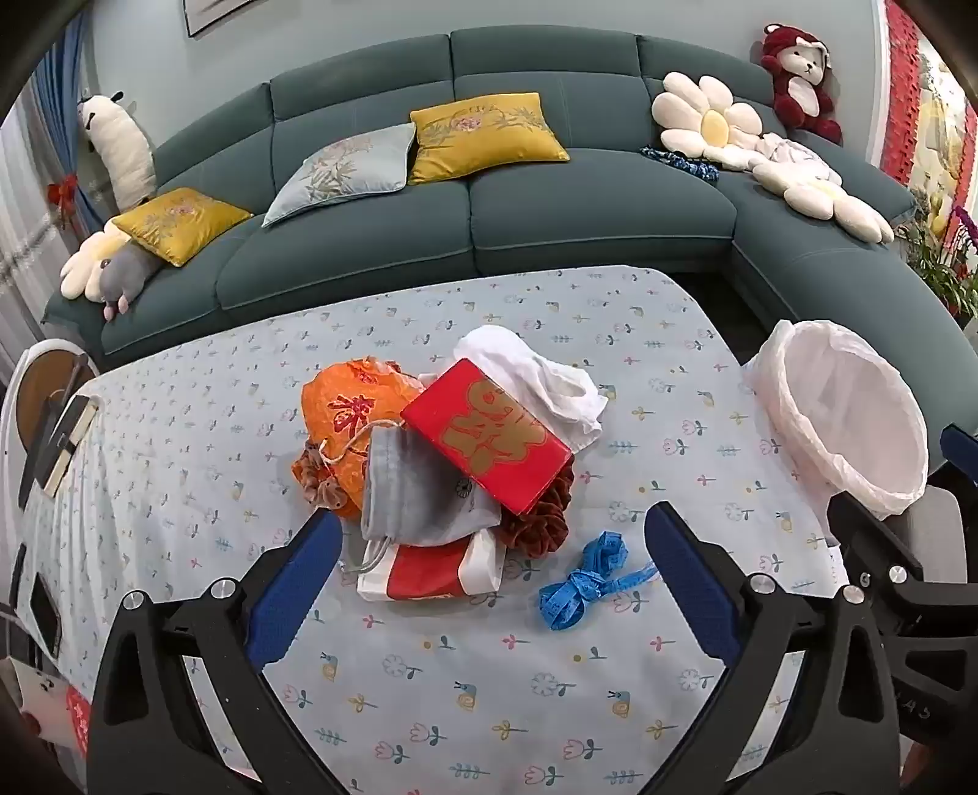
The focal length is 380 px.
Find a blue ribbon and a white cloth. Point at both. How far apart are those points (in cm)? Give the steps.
Blue ribbon: at (586, 574), depth ≈ 22.2 cm
White cloth: at (538, 379), depth ≈ 28.3 cm
Gap in the image plane ≈ 13.2 cm
Depth gap = 28.3 − 22.2 = 6.1 cm
Distance = √(gap in the image plane² + depth gap²) = √(13.2² + 6.1²) = 14.5 cm
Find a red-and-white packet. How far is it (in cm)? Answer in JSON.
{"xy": [427, 569], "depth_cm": 21.7}
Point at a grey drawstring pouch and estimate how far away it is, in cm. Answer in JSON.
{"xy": [422, 488], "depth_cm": 22.5}
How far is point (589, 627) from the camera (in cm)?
20.9
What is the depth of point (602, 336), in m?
0.38
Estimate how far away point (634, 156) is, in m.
0.93
